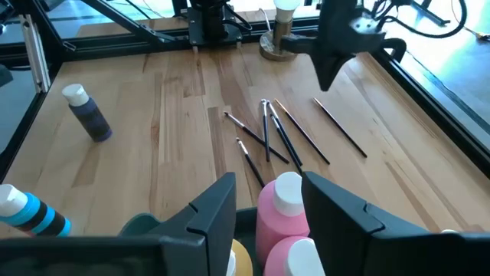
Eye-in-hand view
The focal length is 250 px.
- how should u move the fingers to reach the pink squeeze bottle at (283,203) (side, height, depth)
- 13mm to the right / 49mm down / 51mm forward
